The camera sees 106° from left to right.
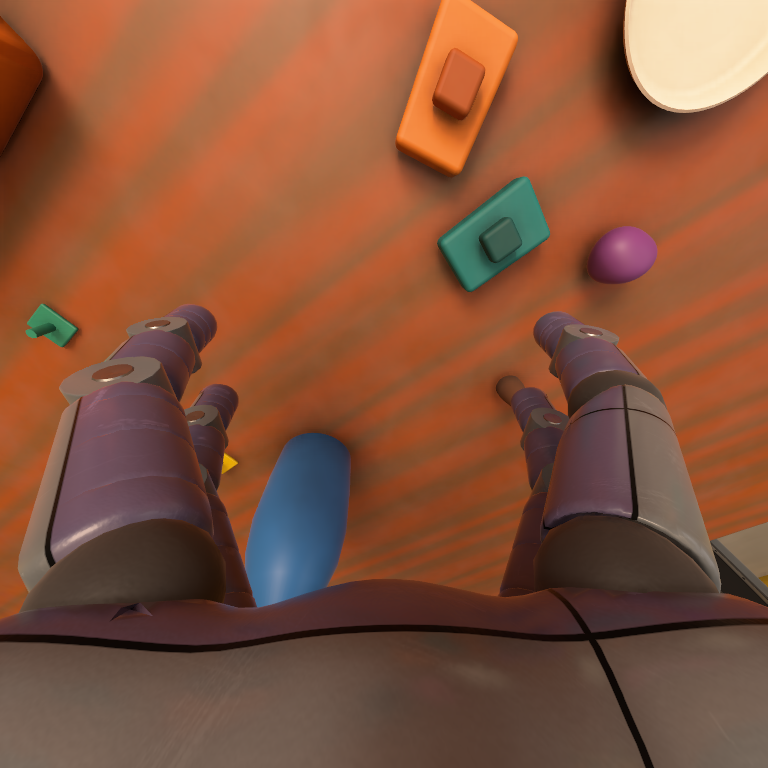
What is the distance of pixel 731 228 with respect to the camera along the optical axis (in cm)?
20.1

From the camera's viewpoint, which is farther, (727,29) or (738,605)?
(727,29)

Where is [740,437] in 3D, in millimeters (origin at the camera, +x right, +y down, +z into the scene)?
(379, 57, 304)

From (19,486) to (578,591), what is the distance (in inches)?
20.27

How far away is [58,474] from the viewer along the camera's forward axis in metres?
0.05

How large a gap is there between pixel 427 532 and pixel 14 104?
0.48 m

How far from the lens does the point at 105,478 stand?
0.152 feet

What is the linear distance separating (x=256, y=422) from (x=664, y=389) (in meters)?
0.39

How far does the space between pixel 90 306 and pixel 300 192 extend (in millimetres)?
184

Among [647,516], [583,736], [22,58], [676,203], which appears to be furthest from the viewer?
[676,203]

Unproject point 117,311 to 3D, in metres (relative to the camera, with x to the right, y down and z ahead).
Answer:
(-0.205, -0.056, 0.220)

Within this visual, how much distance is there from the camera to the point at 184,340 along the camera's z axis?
0.11 m

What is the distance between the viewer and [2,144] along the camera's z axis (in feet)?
0.54

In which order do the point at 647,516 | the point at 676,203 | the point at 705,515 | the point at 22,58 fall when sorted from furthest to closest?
the point at 705,515
the point at 676,203
the point at 22,58
the point at 647,516

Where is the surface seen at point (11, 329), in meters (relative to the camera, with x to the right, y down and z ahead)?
(-0.293, -0.043, 0.225)

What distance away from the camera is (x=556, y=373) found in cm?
12.1

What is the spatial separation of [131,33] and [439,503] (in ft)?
1.41

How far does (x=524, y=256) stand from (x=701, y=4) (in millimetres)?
130

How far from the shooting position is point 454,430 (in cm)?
28.9

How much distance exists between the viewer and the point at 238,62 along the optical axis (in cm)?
15.4

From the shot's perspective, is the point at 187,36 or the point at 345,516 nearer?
the point at 187,36

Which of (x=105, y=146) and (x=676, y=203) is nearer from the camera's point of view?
(x=105, y=146)

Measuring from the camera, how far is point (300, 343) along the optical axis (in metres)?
0.24
